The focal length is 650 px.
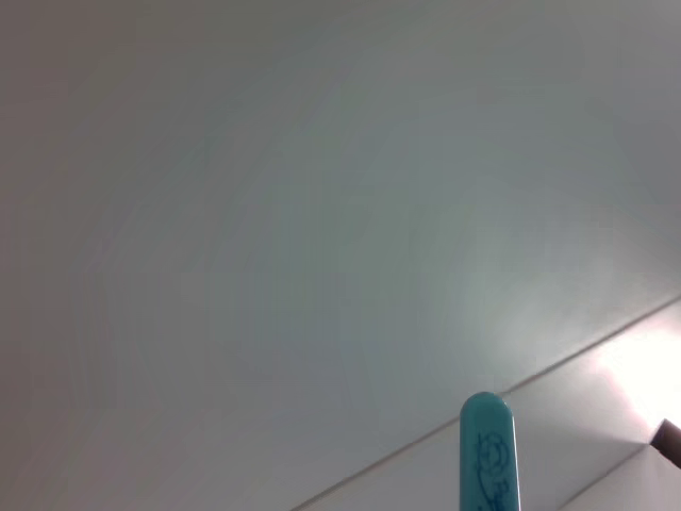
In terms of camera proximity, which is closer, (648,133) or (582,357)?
(648,133)

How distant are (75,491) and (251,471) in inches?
4.79

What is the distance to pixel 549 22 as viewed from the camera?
0.377 meters

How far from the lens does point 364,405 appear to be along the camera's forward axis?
0.479 m

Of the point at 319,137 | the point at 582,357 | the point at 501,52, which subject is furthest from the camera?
the point at 582,357

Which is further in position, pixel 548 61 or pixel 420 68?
pixel 548 61

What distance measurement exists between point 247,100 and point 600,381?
0.617 metres

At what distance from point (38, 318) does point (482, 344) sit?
356 millimetres

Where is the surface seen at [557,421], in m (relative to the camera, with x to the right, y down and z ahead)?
(0.254, 0.185, 0.741)

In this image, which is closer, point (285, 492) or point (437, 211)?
point (437, 211)

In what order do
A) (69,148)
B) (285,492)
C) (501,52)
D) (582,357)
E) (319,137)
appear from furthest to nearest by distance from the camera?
(582,357)
(285,492)
(501,52)
(319,137)
(69,148)

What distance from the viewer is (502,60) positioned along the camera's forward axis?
0.371 metres

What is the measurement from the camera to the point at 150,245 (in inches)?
11.84

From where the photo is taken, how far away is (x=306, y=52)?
29.5 centimetres

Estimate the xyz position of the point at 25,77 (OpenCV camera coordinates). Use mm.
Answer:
(-111, -65, 237)

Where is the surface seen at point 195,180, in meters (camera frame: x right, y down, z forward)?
(-0.063, -0.035, 0.296)

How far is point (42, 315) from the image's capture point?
0.289 meters

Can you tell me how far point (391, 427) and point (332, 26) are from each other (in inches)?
13.16

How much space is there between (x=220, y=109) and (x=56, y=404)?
0.165m

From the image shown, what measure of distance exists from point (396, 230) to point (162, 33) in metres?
0.188

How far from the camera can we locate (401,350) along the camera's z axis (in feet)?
1.535

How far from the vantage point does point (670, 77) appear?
0.483m

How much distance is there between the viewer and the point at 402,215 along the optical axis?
389 mm
